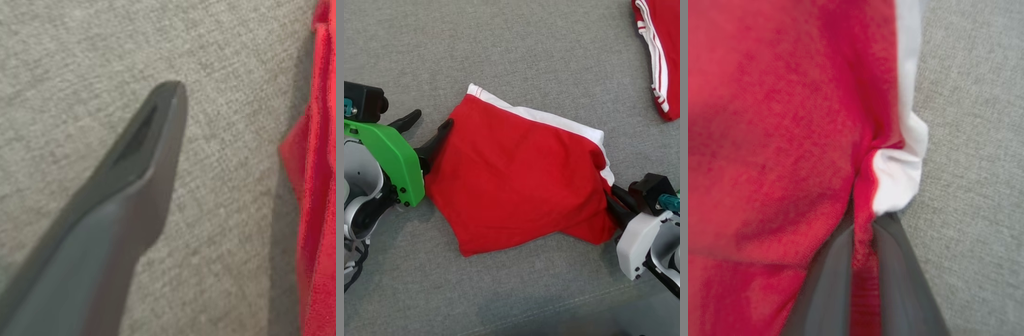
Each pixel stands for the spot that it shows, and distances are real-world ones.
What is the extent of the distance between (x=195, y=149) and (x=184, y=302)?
1.28 inches

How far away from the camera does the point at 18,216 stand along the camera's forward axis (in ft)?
0.373

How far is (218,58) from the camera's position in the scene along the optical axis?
124mm

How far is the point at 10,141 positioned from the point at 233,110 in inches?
1.93

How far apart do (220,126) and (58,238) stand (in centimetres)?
5.4

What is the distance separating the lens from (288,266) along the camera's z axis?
118mm

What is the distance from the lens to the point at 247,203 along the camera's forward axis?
11.9cm

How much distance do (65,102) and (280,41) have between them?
55 mm

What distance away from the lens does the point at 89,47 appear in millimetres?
120

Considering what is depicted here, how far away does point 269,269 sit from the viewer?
0.385 ft

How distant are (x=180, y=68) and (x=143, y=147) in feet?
0.119

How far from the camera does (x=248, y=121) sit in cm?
12.3

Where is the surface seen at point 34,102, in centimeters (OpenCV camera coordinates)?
(-2.9, -1.5, 11.7)

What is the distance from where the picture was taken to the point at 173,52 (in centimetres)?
12.3

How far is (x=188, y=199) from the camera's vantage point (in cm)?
11.7

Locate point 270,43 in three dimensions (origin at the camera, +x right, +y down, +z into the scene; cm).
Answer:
(2.6, -3.2, 12.8)

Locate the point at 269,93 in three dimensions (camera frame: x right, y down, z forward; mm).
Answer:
(25, -18, 125)

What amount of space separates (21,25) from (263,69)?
0.058 metres
